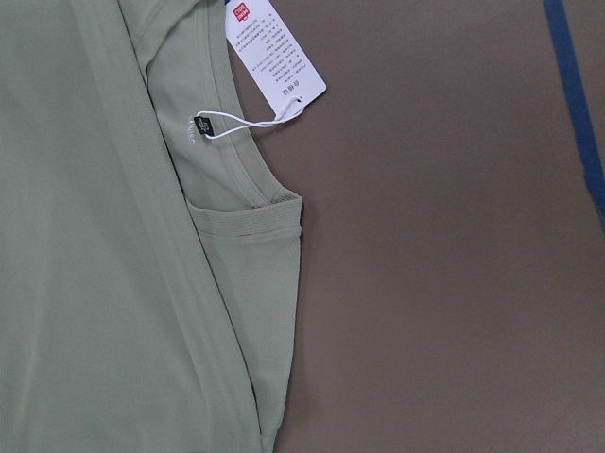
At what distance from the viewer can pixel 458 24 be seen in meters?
0.27

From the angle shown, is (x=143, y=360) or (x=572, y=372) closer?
(x=572, y=372)

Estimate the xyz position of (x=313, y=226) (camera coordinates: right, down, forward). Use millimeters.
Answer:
(7, 1, 305)

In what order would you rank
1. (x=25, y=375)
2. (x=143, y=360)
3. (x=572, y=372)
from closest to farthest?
(x=572, y=372), (x=143, y=360), (x=25, y=375)

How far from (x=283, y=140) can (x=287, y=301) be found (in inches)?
4.52

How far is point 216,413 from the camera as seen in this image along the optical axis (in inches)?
12.88

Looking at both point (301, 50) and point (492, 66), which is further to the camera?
point (301, 50)

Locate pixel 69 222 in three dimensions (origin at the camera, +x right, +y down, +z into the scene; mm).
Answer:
(-199, -2, 371)

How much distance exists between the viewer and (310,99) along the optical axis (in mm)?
301

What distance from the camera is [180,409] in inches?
13.42

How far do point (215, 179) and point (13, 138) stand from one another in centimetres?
20.4

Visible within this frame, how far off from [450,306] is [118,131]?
0.28 meters

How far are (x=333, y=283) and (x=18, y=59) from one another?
13.23 inches

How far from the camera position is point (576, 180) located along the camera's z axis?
9.93 inches

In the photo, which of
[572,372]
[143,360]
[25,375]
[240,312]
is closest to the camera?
[572,372]

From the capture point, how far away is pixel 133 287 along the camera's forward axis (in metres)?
0.35

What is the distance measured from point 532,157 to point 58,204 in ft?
1.20

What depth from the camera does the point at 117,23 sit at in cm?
34.5

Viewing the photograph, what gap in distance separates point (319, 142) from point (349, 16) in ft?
0.28

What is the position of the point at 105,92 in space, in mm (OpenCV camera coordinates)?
(-160, -107, 352)

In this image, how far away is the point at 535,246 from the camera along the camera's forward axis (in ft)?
0.85

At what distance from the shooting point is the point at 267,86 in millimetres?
310

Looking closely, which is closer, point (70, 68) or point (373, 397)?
point (373, 397)
